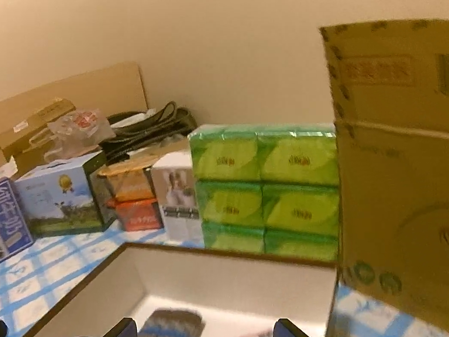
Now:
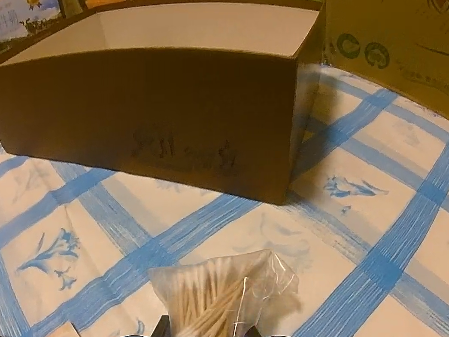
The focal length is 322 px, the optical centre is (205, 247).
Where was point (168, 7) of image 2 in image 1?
[197, 257]
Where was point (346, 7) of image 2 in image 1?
[362, 237]
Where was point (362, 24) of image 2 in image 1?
[376, 255]
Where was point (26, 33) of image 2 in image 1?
[62, 215]
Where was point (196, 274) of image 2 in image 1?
out of view
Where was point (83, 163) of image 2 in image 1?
out of view
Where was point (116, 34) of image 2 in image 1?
[148, 271]
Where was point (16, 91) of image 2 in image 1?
out of view
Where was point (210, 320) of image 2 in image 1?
out of view
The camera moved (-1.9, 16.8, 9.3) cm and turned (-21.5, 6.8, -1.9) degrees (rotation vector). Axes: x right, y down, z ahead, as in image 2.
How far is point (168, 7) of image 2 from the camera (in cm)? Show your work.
Match in image 1: (197, 257)
Lens distortion: too large to triangulate
Depth by eye ≈ 34.8 cm
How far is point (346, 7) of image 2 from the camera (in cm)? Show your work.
Match in image 1: (362, 237)
Lens distortion: too large to triangulate
Depth by eye ≈ 32.4 cm
